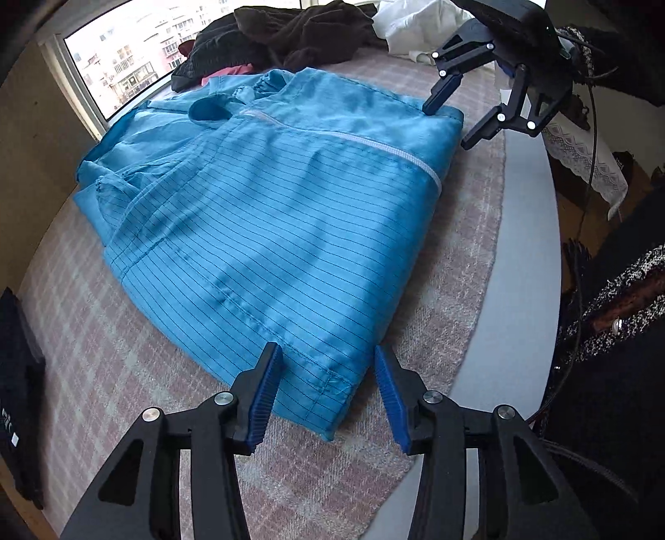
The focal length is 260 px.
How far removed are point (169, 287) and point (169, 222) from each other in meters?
0.051

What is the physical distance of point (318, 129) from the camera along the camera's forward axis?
181 mm

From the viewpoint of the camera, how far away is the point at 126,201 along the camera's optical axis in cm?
15.3

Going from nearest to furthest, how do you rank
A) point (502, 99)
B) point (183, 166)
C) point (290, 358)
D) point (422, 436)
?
point (422, 436), point (290, 358), point (183, 166), point (502, 99)

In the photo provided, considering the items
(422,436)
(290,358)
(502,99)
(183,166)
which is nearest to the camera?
(422,436)

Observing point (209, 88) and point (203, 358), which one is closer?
point (203, 358)

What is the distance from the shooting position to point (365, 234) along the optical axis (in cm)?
13.7

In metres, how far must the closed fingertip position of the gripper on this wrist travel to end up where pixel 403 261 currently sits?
0.061

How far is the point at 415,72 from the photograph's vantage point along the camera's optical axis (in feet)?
0.976

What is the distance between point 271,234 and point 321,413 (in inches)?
4.00

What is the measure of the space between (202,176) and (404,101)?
0.653 ft

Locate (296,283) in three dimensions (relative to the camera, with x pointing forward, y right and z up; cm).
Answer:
(13.2, -1.7, -0.1)

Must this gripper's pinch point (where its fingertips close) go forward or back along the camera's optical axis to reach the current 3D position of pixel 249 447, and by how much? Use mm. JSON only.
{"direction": "back", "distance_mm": 70}

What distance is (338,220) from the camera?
0.145 meters

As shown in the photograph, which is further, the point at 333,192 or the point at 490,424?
the point at 333,192

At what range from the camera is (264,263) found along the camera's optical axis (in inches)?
5.40

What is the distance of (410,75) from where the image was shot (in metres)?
0.290

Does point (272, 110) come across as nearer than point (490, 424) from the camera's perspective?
No

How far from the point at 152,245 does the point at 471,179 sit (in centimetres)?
26.1

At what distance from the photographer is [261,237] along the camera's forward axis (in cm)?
14.5

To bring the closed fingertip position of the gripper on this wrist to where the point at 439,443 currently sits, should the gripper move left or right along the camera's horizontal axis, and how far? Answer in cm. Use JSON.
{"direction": "right", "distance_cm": 3.0}

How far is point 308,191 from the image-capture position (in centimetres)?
15.7

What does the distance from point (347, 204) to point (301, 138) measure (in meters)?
0.076

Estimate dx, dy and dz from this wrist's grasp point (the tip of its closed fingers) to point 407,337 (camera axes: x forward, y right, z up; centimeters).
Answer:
(1.1, 4.5, 0.2)

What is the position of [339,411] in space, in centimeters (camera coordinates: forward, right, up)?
(11.1, 0.5, -6.2)

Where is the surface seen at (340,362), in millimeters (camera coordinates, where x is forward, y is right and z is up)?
(114, 5, -38)

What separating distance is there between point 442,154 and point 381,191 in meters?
0.069
